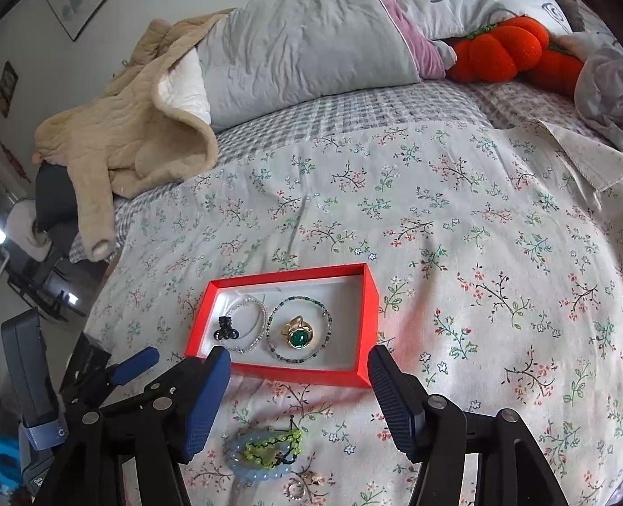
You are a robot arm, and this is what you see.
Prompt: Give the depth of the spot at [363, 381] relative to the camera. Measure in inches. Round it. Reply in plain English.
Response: The camera is separated from the spot at [363, 381] by 7 inches.

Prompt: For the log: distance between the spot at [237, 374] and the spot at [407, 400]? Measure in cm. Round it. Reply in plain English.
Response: Going straight from the spot at [237, 374] to the spot at [407, 400] covers 23 centimeters.

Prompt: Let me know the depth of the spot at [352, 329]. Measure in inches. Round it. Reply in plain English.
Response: The spot at [352, 329] sits 8 inches from the camera.

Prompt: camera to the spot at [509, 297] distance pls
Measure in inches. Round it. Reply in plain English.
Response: Relative to the camera, the spot at [509, 297] sits at a depth of 8 inches.

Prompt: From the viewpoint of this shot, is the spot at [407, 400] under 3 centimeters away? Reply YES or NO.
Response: NO

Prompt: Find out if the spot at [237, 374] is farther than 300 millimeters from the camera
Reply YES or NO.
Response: NO

